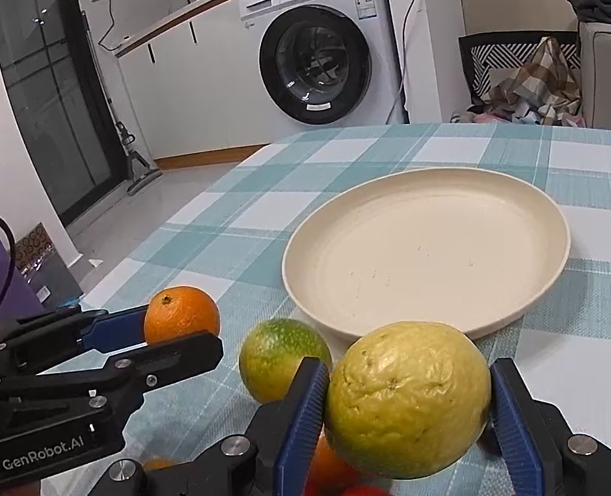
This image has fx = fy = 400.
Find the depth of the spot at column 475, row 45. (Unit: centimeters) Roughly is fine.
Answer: 156 cm or so.
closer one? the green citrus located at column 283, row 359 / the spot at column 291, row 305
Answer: That's the green citrus located at column 283, row 359.
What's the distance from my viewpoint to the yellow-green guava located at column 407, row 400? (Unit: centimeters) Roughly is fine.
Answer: Approximately 9 cm.
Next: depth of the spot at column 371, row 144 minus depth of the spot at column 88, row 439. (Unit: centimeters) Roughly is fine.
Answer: I'd say 42 cm.
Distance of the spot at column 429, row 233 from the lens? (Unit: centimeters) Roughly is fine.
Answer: 31 cm, roughly.
